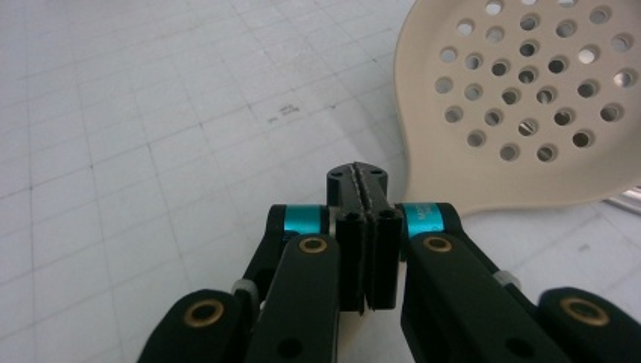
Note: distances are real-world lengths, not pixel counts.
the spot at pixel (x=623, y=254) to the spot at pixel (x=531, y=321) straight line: 3.7 inches.
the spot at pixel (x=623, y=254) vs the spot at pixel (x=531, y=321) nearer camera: The spot at pixel (x=531, y=321).
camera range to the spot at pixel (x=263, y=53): 7.0 inches.
